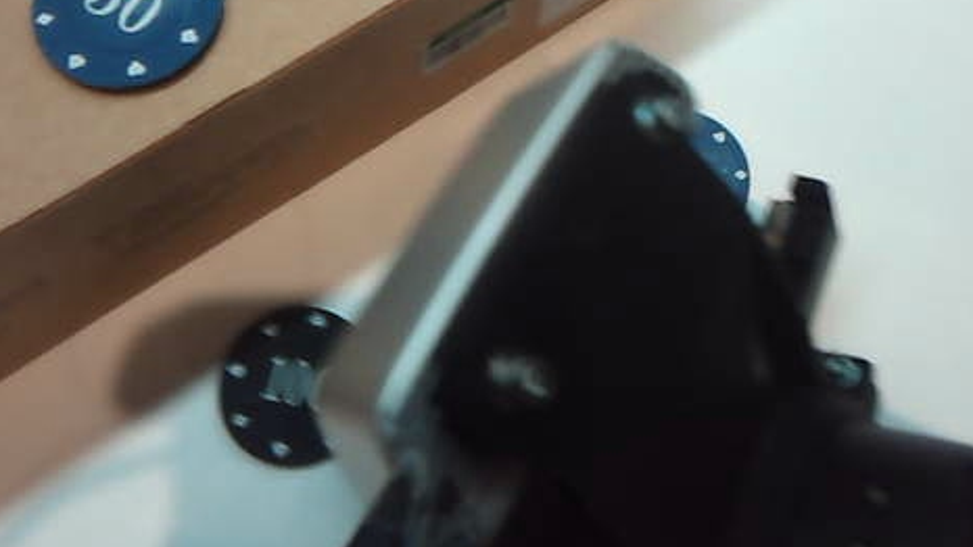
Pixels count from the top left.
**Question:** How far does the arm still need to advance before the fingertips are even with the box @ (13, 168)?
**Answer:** It's 3.8 in.

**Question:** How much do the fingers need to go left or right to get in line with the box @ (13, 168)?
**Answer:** 3.6 in to the left to line up with the box @ (13, 168).

